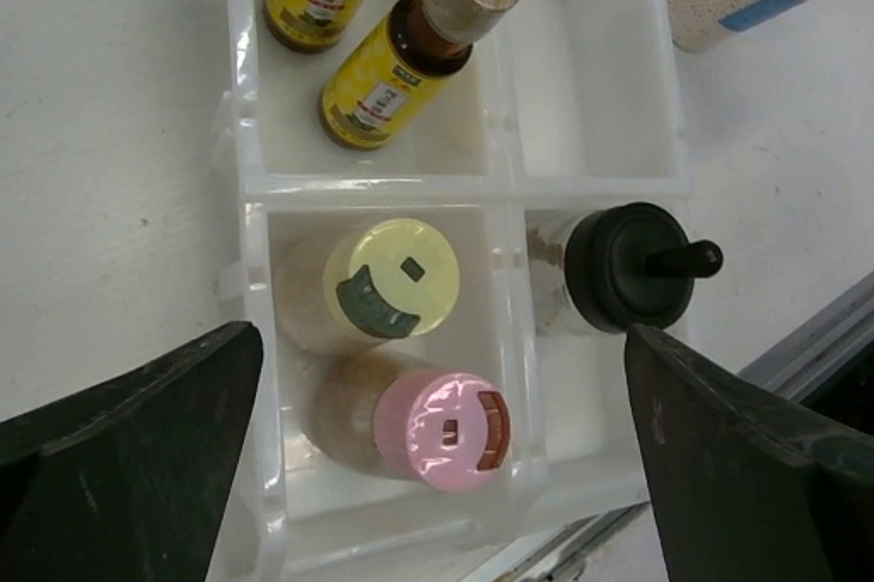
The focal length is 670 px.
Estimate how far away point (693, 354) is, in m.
0.121
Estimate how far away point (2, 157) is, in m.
0.293
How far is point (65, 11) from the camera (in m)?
0.310
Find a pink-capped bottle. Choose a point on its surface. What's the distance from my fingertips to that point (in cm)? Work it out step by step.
Where the fingertips would meet: at (439, 339), depth ≈ 14.9 cm
Pink-capped bottle: at (395, 415), depth ≈ 26.1 cm
Ahead = object depth − fingertip depth = 26.1 − 14.9 = 11.2 cm
Right of the fingertips ≈ -2.1 cm
Down from the fingertips ≈ 4.2 cm
Straight-line distance = √(ahead² + right² + down²) = √(11.2² + (-2.1)² + 4.2²) = 12.1 cm
